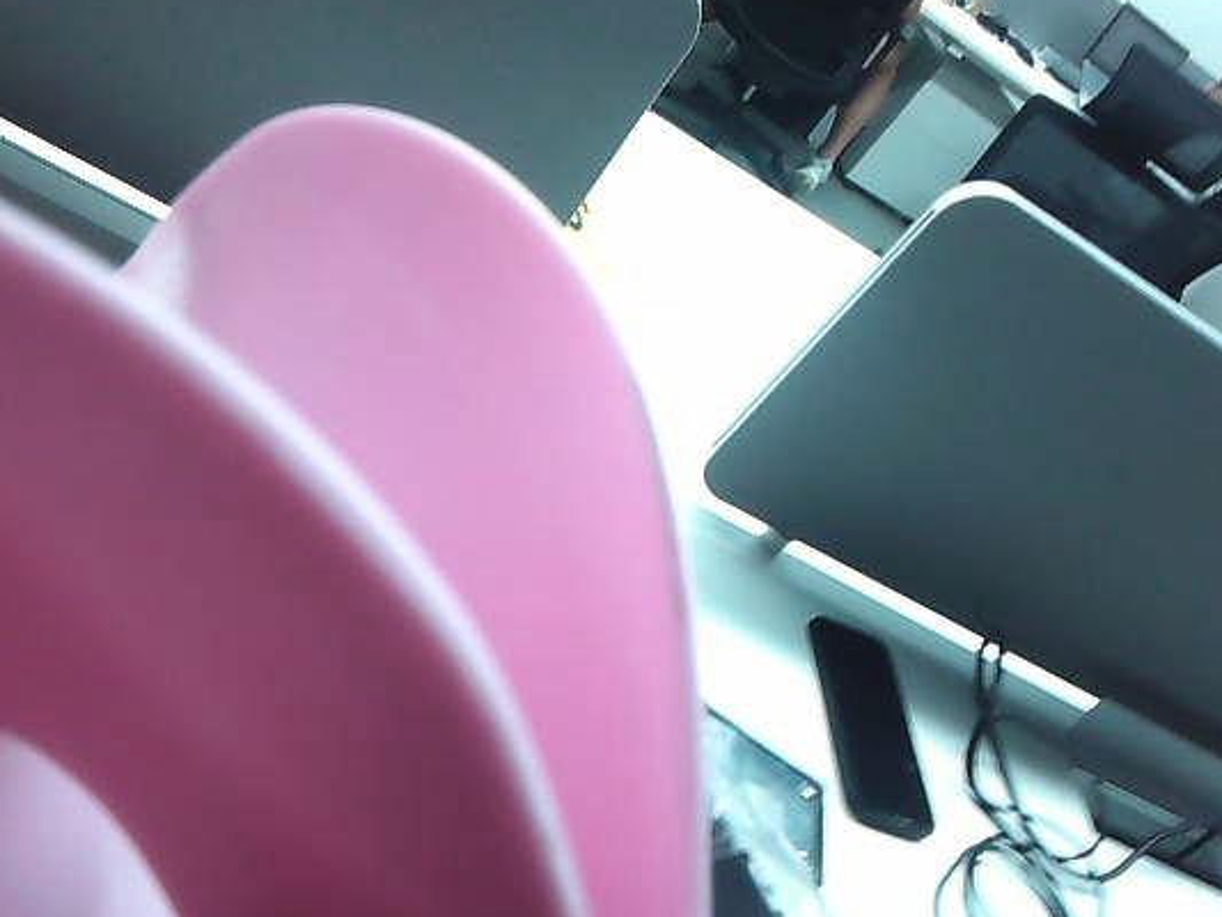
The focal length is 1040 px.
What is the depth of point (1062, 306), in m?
0.72
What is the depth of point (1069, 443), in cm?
78.4
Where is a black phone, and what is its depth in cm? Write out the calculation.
Position in the image: (872, 725)
Opposite edges: (840, 623), (895, 836)
Apparent size = sqrt((895 - 840)^2 + (836 - 623)^2) = 220 px
True size ≈ 16.6 cm
Depth = focal length * true size / apparent size = 1040 * 16.6 / 220 = 78.5 cm
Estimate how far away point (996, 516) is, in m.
0.83
